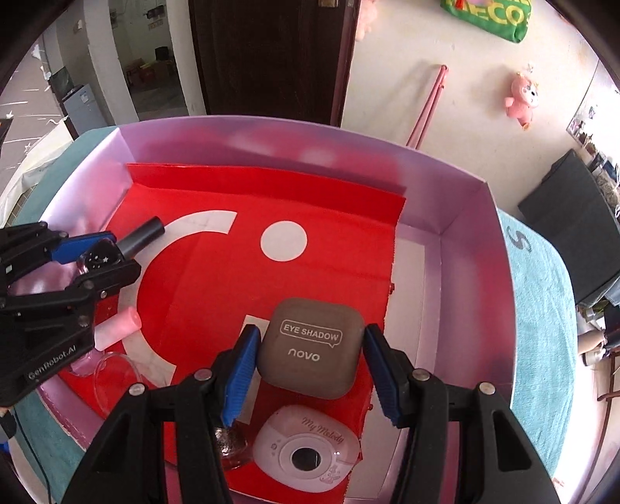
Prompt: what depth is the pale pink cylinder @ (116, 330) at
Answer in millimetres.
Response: 114 millimetres

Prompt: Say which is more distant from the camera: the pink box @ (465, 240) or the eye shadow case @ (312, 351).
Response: The pink box

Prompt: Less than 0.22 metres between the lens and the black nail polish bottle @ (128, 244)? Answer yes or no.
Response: Yes

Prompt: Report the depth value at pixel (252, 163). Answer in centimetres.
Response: 15.8 centimetres

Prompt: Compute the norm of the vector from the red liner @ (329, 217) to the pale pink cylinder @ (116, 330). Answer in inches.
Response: 6.7 inches

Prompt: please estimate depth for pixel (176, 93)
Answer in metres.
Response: 1.943 metres

